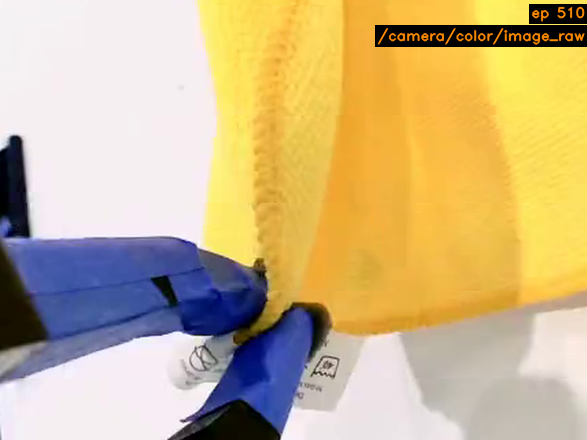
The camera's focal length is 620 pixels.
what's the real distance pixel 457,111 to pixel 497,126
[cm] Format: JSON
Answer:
{"estimate_cm": 1.4}
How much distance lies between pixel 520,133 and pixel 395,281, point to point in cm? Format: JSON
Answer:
{"estimate_cm": 5.7}
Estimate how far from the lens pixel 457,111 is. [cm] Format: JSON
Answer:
{"estimate_cm": 18.6}
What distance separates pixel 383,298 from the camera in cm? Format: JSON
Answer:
{"estimate_cm": 19.0}
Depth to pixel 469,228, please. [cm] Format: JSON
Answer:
{"estimate_cm": 17.9}
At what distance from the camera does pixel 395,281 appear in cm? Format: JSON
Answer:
{"estimate_cm": 18.9}
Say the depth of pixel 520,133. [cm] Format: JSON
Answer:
{"estimate_cm": 17.2}
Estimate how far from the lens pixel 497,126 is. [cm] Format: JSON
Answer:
{"estimate_cm": 17.7}
